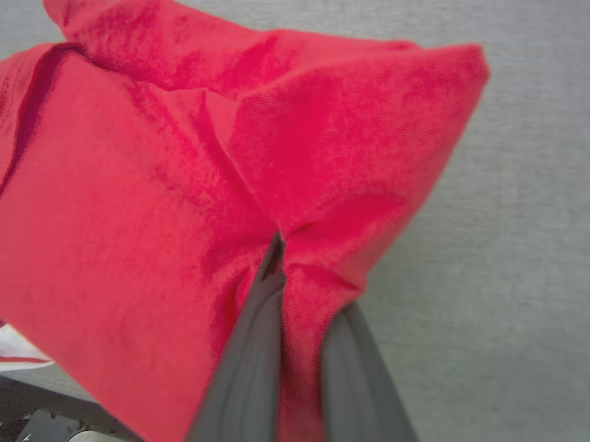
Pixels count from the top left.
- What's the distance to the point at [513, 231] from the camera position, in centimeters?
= 13.0
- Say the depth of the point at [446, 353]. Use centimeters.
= 13.3
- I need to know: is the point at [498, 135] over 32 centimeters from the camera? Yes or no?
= no
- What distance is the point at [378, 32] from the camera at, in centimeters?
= 14.5
